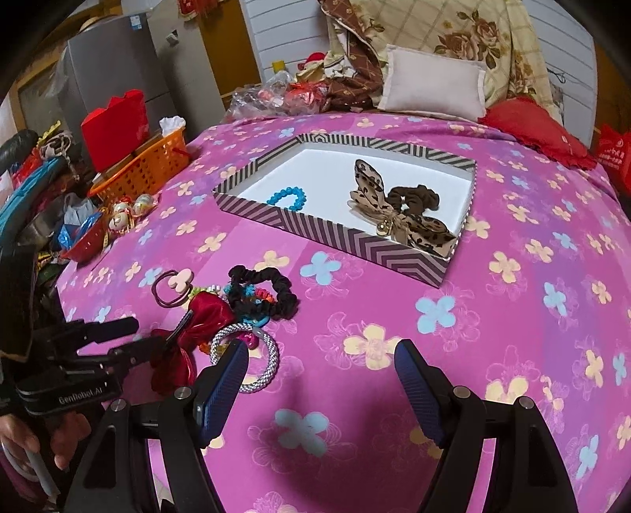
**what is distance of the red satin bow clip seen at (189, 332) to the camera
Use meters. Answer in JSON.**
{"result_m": 0.189}

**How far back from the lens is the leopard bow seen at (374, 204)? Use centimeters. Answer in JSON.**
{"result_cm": 25.0}

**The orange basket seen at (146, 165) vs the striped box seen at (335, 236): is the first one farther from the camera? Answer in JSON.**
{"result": true}

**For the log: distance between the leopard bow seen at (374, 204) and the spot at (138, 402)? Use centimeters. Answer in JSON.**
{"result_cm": 32.3}

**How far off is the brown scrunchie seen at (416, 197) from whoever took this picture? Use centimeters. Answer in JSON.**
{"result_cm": 23.9}

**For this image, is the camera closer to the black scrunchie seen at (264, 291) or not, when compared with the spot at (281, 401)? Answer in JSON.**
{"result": false}

